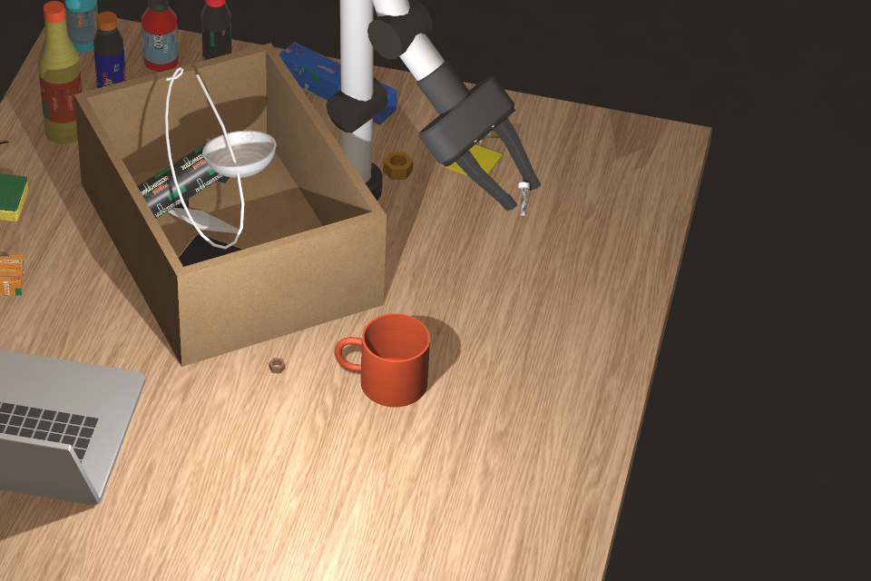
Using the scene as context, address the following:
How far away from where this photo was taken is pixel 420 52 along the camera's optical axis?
3192 mm

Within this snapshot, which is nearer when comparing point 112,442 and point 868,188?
point 112,442

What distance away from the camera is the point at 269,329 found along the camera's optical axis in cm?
326.7

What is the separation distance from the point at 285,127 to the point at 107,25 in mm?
315

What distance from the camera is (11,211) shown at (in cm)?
341.7

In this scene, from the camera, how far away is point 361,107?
3.354 m

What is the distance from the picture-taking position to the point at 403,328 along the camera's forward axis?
3220 millimetres

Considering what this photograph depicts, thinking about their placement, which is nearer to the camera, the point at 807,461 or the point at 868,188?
the point at 807,461

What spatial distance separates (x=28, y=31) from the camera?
481.4cm

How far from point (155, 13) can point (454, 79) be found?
626 millimetres

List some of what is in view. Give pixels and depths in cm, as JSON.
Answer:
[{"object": "mug", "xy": [391, 359], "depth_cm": 325.9}, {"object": "bowl", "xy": [244, 151], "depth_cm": 336.9}]

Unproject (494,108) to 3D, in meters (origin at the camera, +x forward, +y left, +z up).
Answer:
(3.224, -0.079, 0.245)

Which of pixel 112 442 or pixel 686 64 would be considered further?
pixel 686 64

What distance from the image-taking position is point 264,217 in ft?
11.331

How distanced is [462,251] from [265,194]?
30.4cm

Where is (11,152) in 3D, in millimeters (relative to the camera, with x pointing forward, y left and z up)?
(3537, 626, 204)

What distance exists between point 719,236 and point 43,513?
1.792 m

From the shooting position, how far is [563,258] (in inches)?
134.74
